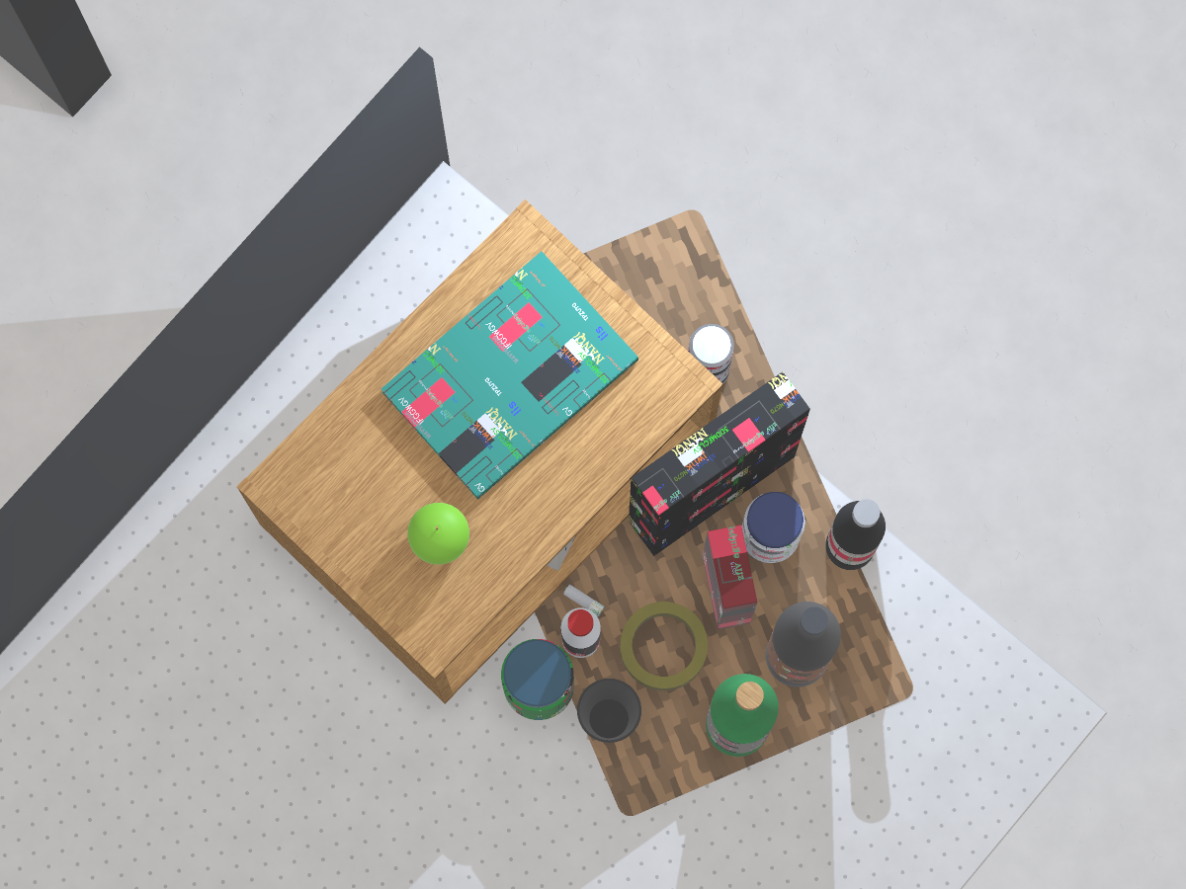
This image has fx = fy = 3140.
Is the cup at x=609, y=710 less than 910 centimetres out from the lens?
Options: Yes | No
Yes
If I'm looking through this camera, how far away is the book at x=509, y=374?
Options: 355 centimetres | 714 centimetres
355 centimetres
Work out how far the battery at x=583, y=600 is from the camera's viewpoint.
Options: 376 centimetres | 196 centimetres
376 centimetres
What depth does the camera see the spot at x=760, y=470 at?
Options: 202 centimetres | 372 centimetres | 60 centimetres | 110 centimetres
372 centimetres
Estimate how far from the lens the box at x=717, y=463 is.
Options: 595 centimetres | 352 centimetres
352 centimetres
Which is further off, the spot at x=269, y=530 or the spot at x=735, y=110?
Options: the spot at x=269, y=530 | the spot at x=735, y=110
the spot at x=735, y=110
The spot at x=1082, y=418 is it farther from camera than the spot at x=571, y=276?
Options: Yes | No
Yes
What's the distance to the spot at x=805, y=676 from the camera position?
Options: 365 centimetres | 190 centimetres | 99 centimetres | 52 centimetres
365 centimetres
